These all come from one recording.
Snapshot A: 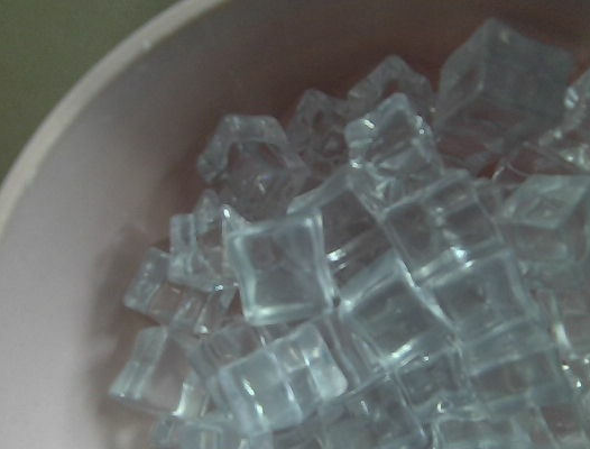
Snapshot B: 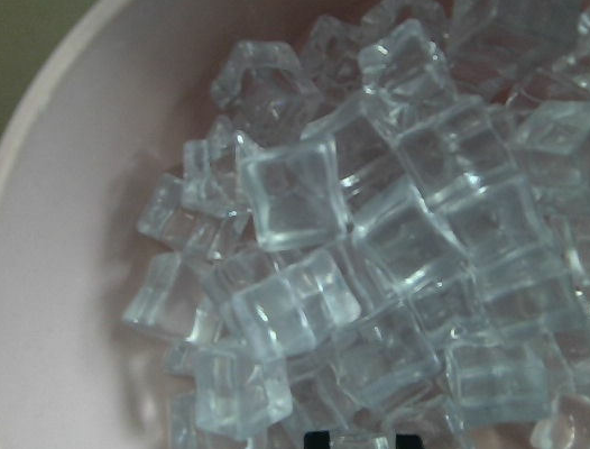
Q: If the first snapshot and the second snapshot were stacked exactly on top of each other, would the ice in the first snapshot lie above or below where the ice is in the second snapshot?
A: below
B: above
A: A
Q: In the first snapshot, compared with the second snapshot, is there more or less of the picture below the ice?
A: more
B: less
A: B
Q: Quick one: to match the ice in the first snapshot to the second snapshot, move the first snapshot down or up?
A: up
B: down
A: A
